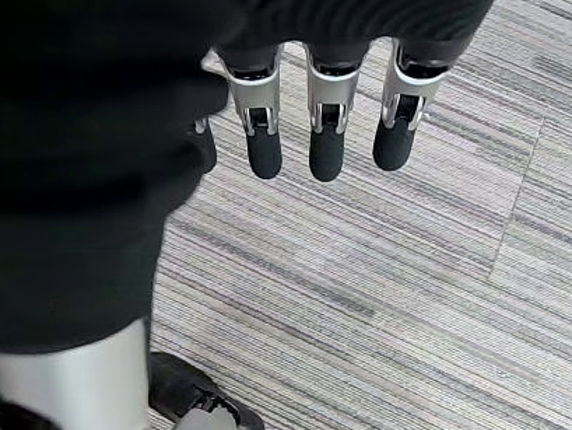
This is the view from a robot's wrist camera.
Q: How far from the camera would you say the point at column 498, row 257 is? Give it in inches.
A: 23.7 inches.
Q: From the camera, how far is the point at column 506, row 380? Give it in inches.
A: 21.1 inches.
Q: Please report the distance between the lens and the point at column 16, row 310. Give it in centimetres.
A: 6.5 centimetres.
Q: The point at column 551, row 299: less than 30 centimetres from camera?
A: No.
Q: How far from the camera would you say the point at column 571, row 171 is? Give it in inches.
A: 26.0 inches.
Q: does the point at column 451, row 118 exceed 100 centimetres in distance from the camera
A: No.
